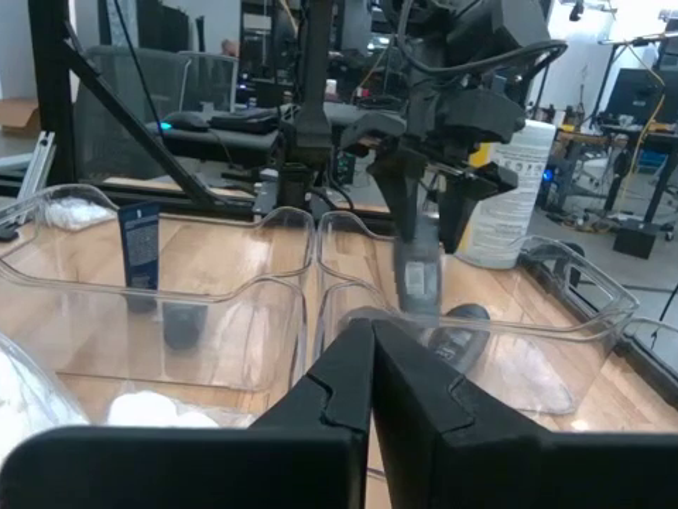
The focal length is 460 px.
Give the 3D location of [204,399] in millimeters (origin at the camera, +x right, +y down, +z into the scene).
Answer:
(-102, 110, 343)

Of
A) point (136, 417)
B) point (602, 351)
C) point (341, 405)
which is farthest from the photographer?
point (602, 351)

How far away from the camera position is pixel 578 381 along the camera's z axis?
376 millimetres

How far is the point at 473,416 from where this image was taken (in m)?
0.06

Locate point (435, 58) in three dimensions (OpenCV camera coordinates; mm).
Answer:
(92, -186, 435)

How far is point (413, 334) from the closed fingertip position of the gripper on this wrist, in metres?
0.22

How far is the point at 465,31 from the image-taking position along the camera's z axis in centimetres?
40.5

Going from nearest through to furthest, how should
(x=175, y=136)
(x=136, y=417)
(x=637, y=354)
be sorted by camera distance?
(x=136, y=417)
(x=637, y=354)
(x=175, y=136)

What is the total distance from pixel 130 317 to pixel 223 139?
873mm

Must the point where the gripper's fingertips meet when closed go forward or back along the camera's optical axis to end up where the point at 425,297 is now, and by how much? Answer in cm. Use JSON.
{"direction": "forward", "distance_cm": 29.7}

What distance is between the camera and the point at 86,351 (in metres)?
0.34

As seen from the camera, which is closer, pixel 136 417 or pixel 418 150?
pixel 136 417

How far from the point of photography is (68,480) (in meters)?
0.03

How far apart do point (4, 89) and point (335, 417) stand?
17.884 feet

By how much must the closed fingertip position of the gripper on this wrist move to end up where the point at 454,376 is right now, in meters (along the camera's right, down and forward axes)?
(0.009, 0.000, -0.034)

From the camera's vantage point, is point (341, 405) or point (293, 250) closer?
point (341, 405)

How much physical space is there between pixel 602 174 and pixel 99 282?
16.980 ft

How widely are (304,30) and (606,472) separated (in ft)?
2.37

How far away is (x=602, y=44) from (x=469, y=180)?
16.017 feet

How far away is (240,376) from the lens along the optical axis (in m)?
0.35

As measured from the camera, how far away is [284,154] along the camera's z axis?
0.71 metres

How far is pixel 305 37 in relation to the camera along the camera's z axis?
66.2 cm

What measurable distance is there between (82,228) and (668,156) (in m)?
5.20

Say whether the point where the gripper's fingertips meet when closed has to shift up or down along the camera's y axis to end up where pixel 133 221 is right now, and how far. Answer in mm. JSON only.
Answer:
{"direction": "up", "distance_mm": 51}

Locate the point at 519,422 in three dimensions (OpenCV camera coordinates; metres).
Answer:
(0.024, 0.022, 0.060)

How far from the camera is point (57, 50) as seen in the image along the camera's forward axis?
2.102 feet

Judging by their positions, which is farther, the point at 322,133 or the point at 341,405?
the point at 322,133
